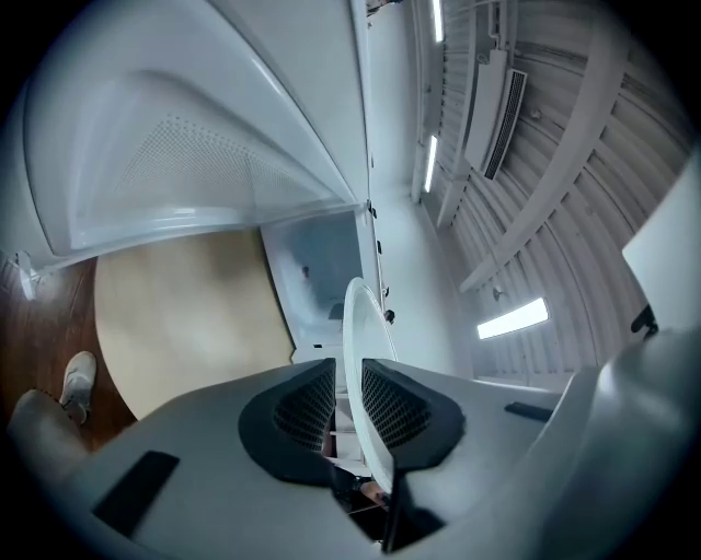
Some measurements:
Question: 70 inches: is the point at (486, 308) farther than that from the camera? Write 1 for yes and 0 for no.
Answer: 1

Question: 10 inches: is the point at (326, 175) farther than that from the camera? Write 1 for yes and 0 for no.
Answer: 0

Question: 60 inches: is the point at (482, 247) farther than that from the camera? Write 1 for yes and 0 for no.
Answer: 1

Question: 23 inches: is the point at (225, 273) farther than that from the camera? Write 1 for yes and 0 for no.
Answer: 0

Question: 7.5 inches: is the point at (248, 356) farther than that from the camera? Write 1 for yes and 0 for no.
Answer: 1

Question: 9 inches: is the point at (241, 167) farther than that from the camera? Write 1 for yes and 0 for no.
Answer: 0

